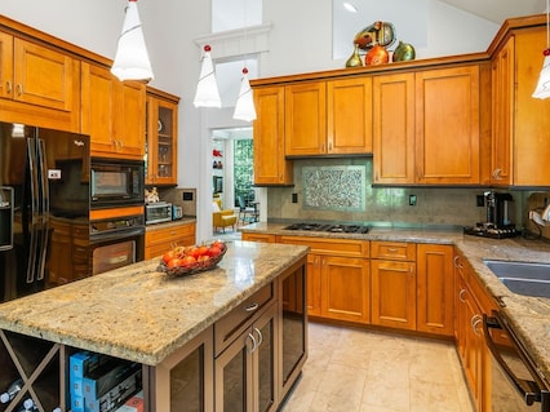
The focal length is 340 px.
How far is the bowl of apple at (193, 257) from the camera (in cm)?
169.3
